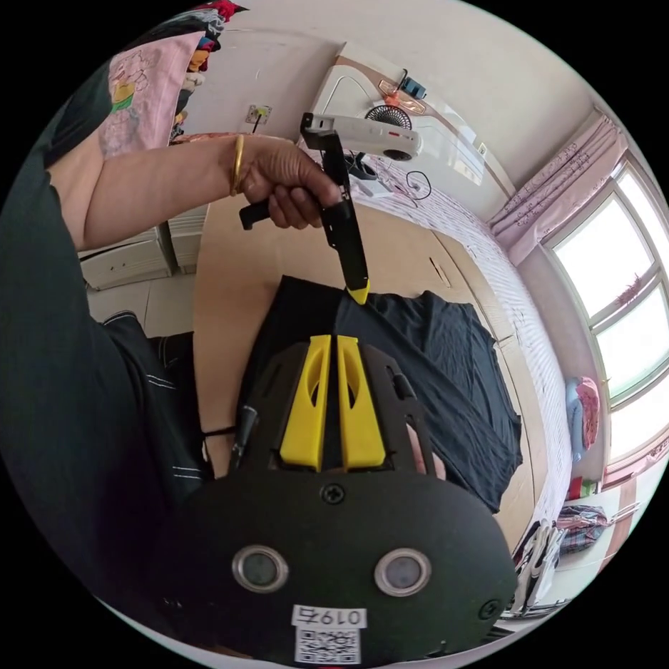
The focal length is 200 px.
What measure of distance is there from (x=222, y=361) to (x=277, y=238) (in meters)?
0.280

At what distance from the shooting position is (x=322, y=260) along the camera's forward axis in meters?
0.403

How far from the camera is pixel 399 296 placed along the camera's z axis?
412mm

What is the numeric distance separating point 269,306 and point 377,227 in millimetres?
463

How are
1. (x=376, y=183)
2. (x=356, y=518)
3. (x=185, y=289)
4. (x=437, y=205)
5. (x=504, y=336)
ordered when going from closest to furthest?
(x=356, y=518) → (x=504, y=336) → (x=376, y=183) → (x=185, y=289) → (x=437, y=205)

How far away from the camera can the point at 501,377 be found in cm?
52.2

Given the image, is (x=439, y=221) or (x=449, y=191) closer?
(x=439, y=221)

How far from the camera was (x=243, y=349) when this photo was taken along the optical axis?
0.894 feet

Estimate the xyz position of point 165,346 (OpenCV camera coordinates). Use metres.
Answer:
(-0.290, 0.020, 0.272)

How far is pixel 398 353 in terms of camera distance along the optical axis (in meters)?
0.351

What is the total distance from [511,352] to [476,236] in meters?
1.224

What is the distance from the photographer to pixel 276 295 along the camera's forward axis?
1.042 ft

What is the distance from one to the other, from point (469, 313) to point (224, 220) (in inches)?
28.96

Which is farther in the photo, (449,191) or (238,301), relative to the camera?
(449,191)

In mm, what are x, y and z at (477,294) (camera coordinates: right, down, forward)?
(608, -173, 717)

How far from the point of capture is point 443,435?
0.309 meters

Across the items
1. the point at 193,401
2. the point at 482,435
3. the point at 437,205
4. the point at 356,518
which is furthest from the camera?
the point at 437,205

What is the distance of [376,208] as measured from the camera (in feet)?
2.230

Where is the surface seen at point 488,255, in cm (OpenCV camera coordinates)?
(126.1, -64.9, 127.9)

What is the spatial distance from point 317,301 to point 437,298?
0.327 m

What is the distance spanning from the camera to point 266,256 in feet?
1.178

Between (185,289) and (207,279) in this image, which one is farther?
(185,289)

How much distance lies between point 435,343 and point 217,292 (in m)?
0.445
